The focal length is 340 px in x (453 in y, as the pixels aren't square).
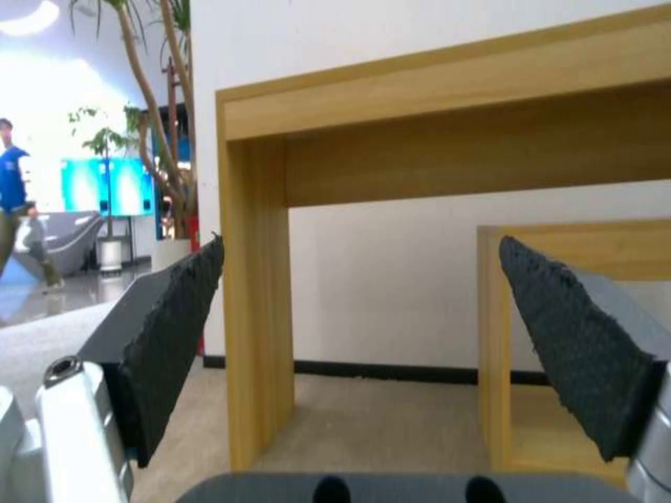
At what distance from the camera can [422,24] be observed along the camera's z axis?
127.5 cm

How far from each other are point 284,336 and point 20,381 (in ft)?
4.473

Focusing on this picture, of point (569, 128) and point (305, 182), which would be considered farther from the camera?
point (305, 182)

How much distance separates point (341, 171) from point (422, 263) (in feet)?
1.492

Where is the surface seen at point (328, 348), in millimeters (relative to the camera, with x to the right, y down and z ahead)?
(-35, 305, 1414)

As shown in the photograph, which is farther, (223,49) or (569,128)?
(223,49)

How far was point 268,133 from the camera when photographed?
2.645 ft

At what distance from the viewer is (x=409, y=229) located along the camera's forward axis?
1327 mm

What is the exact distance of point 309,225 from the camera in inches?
56.43

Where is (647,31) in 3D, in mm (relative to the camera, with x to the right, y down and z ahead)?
(563, -298, 614)

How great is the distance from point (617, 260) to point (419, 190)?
20.03 inches

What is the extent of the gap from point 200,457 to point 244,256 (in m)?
0.447

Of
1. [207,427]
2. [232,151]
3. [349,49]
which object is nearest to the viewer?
[232,151]

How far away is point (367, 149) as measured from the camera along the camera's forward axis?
104.2 centimetres

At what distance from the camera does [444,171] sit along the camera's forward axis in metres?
1.004

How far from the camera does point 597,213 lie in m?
1.157

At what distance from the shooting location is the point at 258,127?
81.5 centimetres

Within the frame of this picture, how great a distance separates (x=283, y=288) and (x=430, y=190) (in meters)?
0.524

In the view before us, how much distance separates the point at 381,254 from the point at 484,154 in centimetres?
51.1

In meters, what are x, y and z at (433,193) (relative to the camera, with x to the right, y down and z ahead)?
(0.293, -0.129, 1.031)

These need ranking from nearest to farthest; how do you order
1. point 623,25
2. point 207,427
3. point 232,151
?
point 623,25 < point 232,151 < point 207,427

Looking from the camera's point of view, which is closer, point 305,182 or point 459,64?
point 459,64

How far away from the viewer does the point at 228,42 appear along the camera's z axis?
58.44 inches
